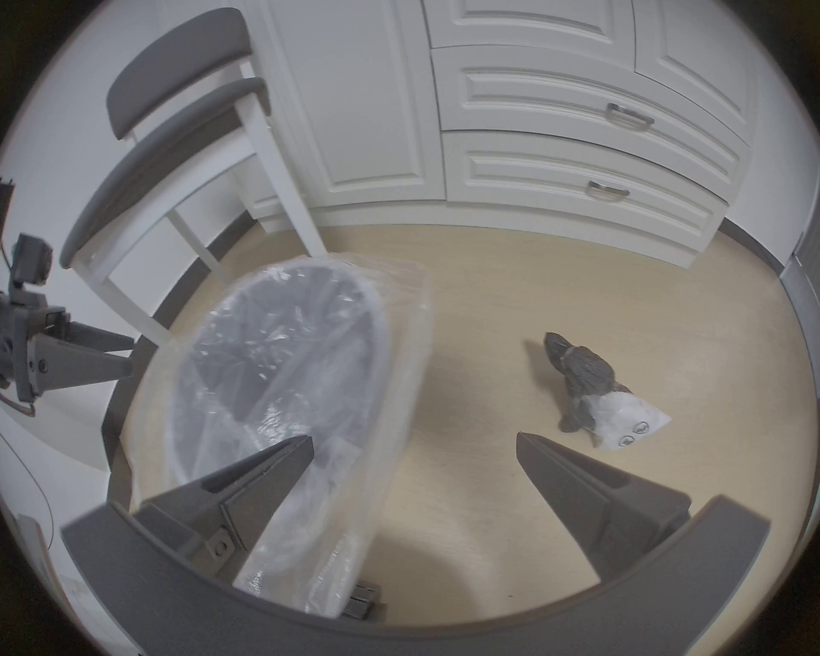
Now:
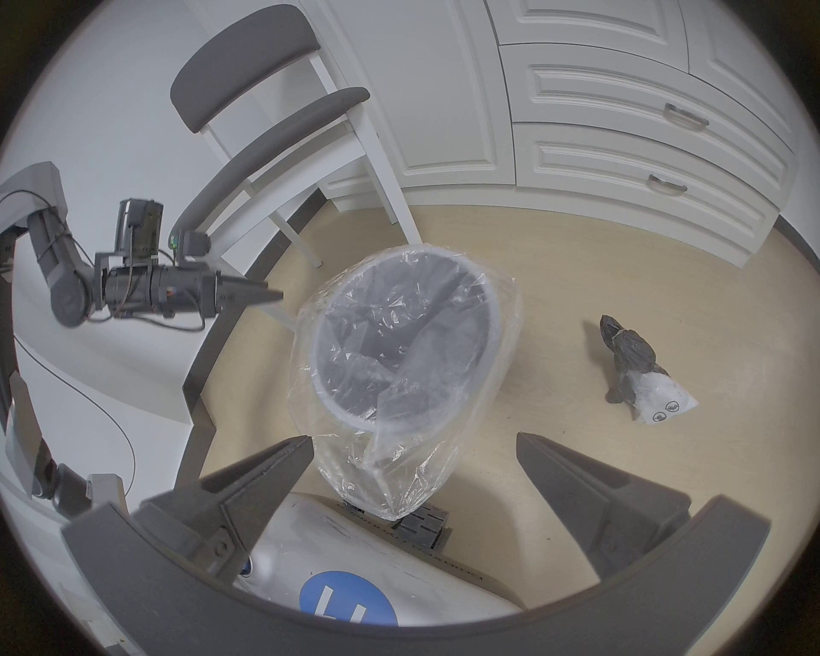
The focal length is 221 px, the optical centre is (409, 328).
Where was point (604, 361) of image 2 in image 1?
[552, 385]
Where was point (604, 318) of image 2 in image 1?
[548, 336]
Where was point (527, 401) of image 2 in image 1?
[464, 442]
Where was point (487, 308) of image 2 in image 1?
[371, 335]
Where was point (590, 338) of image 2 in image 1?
[533, 359]
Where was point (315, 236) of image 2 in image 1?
[237, 262]
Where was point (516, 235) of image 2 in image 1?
[446, 253]
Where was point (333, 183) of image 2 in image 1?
[258, 201]
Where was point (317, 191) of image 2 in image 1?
[244, 212]
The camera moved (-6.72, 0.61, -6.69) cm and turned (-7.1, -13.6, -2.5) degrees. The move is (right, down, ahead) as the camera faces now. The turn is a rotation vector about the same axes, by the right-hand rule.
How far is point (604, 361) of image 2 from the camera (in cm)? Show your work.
Match in image 1: (552, 385)
Lens distortion: too large to triangulate
Depth by eye ~ 33.6 cm
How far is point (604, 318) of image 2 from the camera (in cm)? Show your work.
Match in image 1: (548, 336)
Lens distortion: too large to triangulate
Depth by eye ~ 30.1 cm
